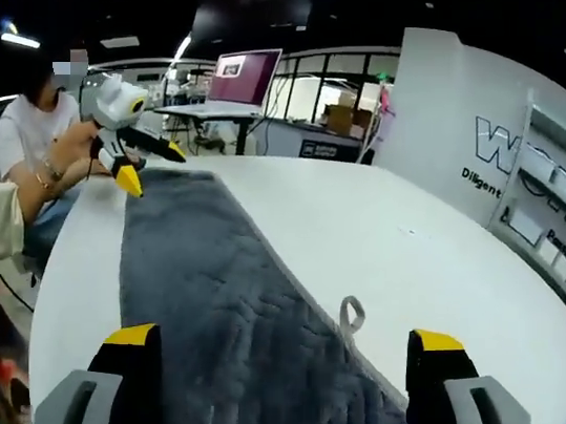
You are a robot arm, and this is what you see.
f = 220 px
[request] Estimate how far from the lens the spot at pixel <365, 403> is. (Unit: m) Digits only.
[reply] 0.106
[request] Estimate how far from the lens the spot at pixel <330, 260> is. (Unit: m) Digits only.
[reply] 0.236
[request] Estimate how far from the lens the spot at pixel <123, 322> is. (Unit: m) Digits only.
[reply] 0.100
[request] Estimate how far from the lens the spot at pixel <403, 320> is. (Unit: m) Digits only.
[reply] 0.192
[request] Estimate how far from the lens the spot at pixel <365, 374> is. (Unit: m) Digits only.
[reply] 0.129
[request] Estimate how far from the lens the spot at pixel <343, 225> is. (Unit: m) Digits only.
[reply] 0.317
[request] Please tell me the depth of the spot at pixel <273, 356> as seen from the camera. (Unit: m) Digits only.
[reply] 0.123
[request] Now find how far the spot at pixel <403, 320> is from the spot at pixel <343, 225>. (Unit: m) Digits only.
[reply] 0.163
